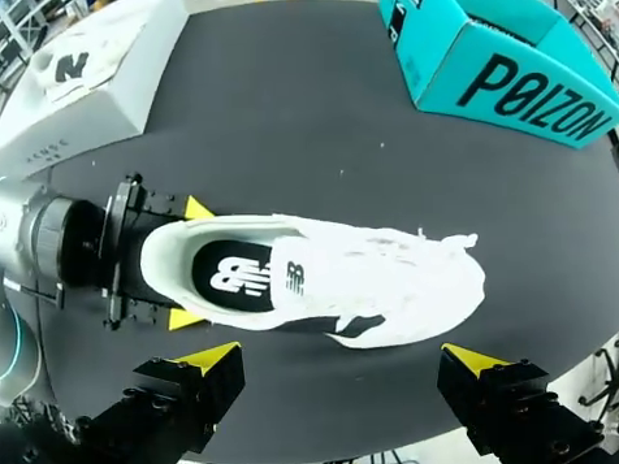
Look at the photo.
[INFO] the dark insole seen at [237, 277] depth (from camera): 22.5 cm
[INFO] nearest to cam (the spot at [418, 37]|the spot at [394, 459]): The spot at [418, 37]
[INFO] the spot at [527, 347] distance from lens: 25.2 cm
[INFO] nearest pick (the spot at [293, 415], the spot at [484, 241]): The spot at [293, 415]
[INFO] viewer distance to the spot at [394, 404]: 23.9 cm
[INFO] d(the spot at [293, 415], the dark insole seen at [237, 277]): 15.3 cm
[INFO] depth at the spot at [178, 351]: 24.7 cm
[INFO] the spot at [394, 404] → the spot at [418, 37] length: 43.8 cm
